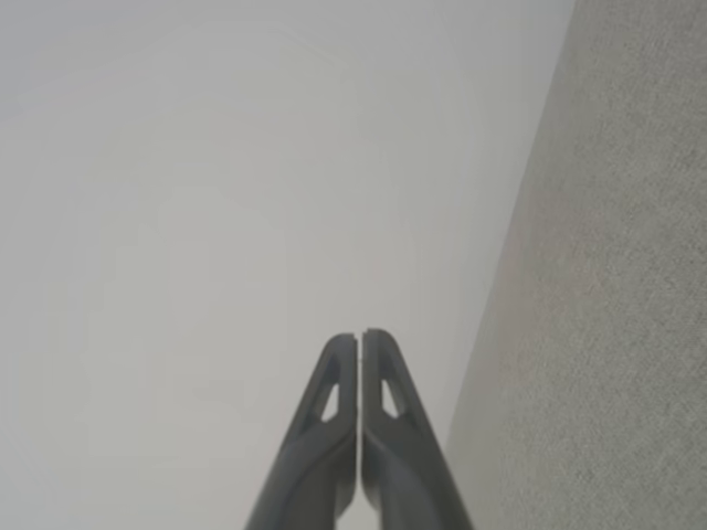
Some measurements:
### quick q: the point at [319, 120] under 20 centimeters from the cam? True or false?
false

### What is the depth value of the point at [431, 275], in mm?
596 millimeters

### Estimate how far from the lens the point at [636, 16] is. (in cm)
24.7 centimeters

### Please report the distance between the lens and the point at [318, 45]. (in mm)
501 millimeters

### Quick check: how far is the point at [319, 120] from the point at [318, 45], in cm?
6.8 centimeters

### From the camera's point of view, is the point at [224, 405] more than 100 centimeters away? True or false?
false

